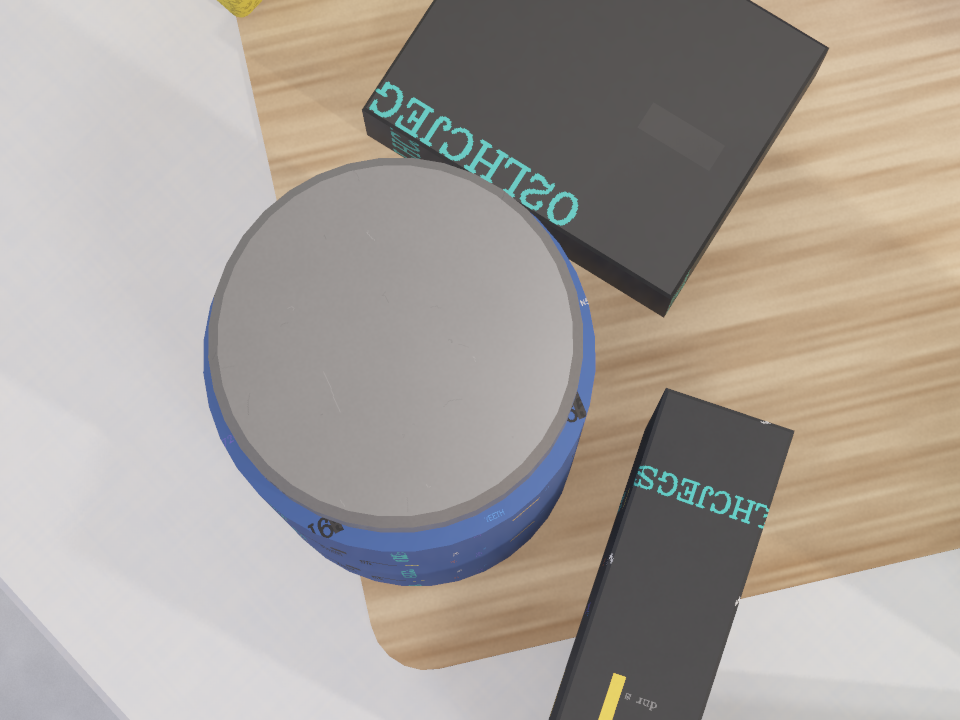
Which object, the jar at (402, 368) or the box at (602, 118), has more distance to the camera?
Answer:
The box, it's more distant.
Pixel (368, 410) is less than 19 centimetres from camera, true?
Answer:
no
Compute the norm of the vector from the jar at (402, 368) to the box at (602, 118).
Answer:
I get 14.4 centimetres.
